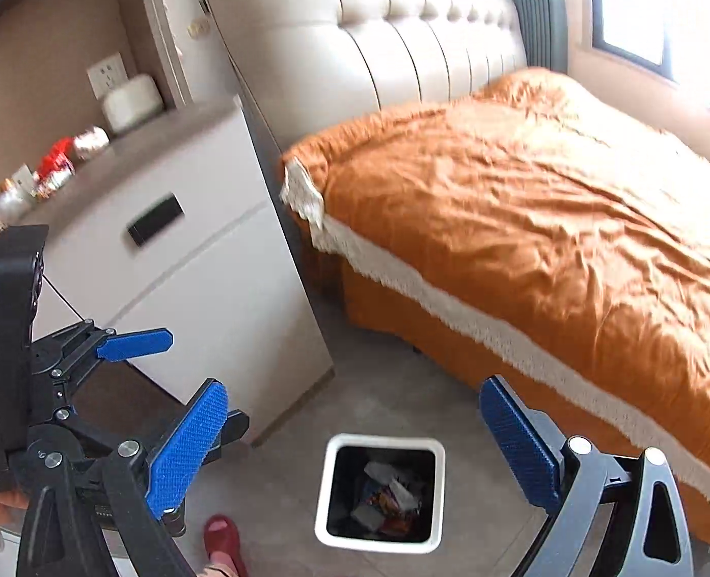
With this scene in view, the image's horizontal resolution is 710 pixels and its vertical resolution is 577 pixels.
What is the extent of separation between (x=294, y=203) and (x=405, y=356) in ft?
1.81

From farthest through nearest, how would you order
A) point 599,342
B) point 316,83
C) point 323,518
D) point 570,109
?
point 570,109 > point 316,83 > point 323,518 > point 599,342

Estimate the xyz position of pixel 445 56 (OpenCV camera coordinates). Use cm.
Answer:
(30.5, -78.0, 80.7)

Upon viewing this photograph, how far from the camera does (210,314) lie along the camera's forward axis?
45.7 centimetres

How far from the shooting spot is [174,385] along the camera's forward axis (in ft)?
1.48

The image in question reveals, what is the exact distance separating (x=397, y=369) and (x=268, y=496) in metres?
0.52

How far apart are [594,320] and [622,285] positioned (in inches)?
4.11

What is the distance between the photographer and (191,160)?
322 millimetres

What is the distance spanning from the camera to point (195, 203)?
1.171 ft

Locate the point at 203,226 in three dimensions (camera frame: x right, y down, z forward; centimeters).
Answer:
(-20.3, -8.4, 38.2)

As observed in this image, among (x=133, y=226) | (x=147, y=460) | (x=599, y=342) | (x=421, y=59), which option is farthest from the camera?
(x=421, y=59)

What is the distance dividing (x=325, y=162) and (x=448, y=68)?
63.5 centimetres

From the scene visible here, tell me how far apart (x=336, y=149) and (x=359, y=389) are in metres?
0.64

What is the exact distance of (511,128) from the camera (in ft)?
2.52

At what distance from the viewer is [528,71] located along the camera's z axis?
1.08 metres

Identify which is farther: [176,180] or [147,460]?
[176,180]

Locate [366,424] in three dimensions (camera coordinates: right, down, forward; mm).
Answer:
(33, 369, 796)

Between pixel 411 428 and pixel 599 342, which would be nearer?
pixel 599 342

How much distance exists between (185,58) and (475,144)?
72.4 cm

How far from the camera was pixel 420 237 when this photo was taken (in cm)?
52.4

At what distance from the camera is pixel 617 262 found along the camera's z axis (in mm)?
411

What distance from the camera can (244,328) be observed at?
527 mm

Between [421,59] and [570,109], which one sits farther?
[570,109]
